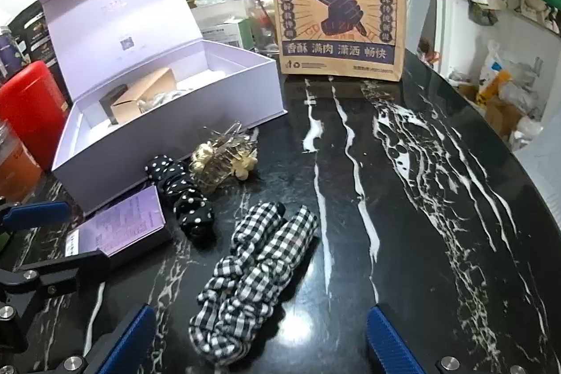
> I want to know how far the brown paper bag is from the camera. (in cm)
Looks like 22.2 cm.
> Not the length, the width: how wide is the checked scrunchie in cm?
Looks like 3.4 cm.
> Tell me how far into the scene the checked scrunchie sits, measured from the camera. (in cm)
Around 12.2 cm.
